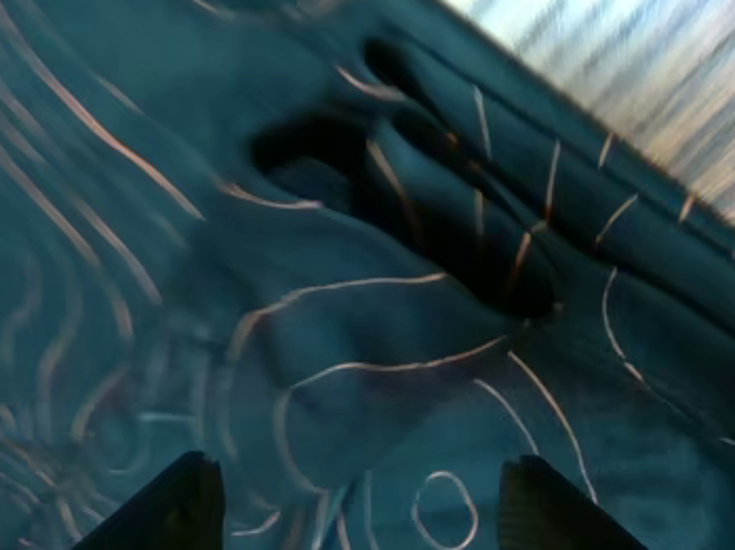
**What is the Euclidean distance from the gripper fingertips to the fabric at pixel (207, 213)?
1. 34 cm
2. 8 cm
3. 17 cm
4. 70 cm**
2.

